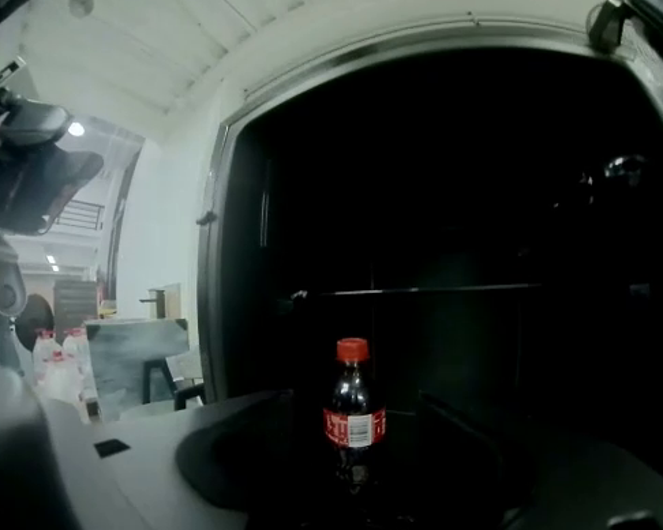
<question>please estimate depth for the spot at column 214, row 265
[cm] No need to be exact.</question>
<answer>~15 centimeters</answer>
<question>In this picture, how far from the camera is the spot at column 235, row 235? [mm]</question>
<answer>~157 millimeters</answer>
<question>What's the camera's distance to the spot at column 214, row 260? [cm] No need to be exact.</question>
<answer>~15 centimeters</answer>
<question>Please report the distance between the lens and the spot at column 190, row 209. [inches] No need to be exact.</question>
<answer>~44 inches</answer>
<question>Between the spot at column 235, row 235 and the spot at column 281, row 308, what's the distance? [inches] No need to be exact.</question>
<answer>~3 inches</answer>
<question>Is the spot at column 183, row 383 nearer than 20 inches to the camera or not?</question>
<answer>no</answer>
